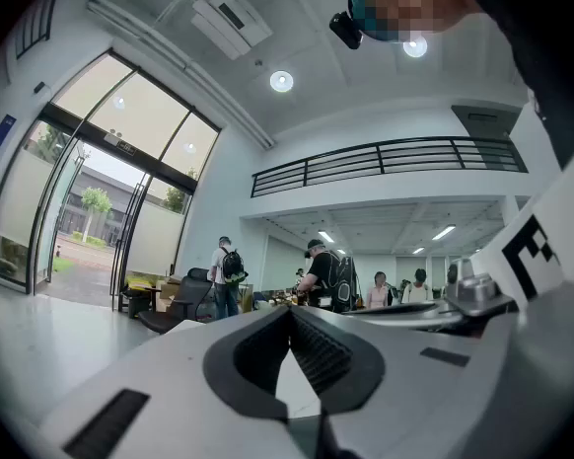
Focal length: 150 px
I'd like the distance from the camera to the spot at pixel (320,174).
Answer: The estimated depth of the spot at pixel (320,174) from the camera is 2.938 m.
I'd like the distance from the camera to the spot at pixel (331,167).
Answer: The estimated depth of the spot at pixel (331,167) from the camera is 2.809 m.
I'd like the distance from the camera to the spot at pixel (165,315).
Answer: The estimated depth of the spot at pixel (165,315) from the camera is 1.275 m.
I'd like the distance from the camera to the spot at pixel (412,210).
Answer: The estimated depth of the spot at pixel (412,210) from the camera is 2.525 m.
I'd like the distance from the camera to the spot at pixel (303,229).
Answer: The estimated depth of the spot at pixel (303,229) from the camera is 4.789 m.
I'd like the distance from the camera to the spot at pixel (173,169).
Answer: The estimated depth of the spot at pixel (173,169) from the camera is 2.438 m.
